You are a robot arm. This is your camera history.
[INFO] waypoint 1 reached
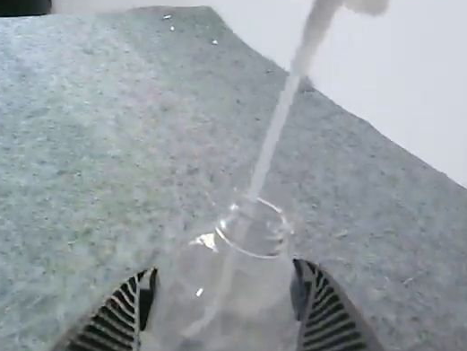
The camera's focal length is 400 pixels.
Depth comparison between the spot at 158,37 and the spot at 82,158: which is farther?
the spot at 158,37

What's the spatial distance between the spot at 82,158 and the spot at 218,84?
223 millimetres

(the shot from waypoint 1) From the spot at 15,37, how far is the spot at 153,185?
320 millimetres

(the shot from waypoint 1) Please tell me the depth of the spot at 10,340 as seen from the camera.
243 millimetres

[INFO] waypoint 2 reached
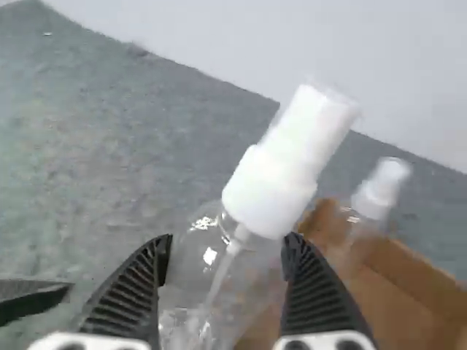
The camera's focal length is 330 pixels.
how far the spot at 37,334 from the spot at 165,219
154 millimetres

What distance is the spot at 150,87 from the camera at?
515 millimetres

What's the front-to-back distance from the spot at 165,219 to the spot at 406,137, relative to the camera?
88 millimetres

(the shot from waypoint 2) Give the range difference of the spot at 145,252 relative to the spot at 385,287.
-230 millimetres

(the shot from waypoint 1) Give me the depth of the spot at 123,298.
106 millimetres

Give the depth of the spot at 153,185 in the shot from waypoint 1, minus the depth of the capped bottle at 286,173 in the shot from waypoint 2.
268 millimetres

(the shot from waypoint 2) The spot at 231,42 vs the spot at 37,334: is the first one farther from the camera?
yes

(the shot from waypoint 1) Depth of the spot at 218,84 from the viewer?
535 millimetres

